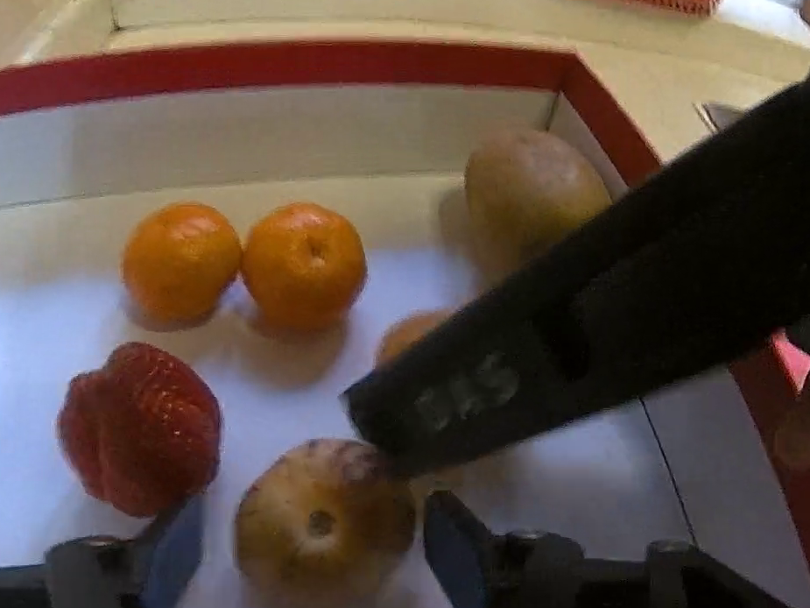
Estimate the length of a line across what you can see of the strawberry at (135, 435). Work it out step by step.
Physical size ≈ 4.3 cm
Opposite edges: (75, 476), (209, 387)
Size in the image = √((209 − 75)² + (476 − 387)²) = 161 px
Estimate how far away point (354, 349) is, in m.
0.22
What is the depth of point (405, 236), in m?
0.25
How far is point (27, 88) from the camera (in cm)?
20.7
